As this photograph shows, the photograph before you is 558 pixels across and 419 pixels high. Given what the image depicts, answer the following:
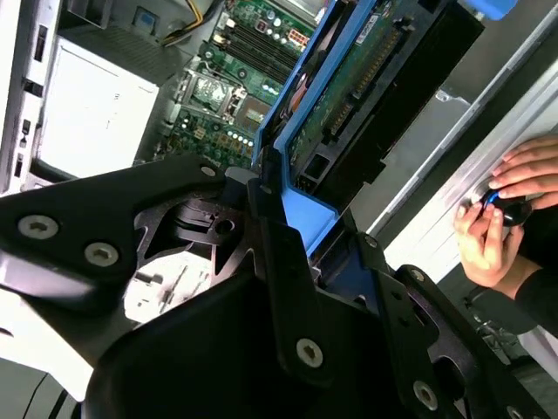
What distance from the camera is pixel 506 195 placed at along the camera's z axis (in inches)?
18.82

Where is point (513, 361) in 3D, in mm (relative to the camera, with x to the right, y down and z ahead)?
(1144, 749, 1658)

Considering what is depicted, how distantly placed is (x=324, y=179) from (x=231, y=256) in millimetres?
49

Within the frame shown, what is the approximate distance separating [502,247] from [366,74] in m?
0.50

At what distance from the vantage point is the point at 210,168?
11.0 centimetres

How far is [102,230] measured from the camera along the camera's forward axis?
7.2 cm

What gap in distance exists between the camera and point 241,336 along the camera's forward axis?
70mm

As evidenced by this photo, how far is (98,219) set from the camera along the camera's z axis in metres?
0.07

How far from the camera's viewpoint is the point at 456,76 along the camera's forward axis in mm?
363

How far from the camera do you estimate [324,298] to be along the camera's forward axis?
3.53 inches

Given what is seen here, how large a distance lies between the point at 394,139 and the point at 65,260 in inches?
4.14

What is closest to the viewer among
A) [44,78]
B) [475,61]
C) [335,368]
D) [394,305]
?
[335,368]

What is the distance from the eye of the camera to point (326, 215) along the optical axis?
5.28 inches

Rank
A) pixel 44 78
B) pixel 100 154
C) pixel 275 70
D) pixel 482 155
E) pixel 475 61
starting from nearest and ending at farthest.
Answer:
pixel 44 78 → pixel 100 154 → pixel 475 61 → pixel 275 70 → pixel 482 155

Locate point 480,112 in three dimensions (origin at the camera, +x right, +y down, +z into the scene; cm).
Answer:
(16.8, -7.9, 28.3)

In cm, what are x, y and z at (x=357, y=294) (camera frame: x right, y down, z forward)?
(2.5, 2.7, 10.8)

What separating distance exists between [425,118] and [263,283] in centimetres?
36.1

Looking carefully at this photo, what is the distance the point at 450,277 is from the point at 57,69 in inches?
25.39

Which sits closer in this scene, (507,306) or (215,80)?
(215,80)

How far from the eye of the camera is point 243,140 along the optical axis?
1.468ft

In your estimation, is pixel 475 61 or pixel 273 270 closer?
pixel 273 270

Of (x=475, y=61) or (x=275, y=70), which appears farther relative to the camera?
(x=275, y=70)

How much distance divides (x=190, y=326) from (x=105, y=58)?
273 millimetres
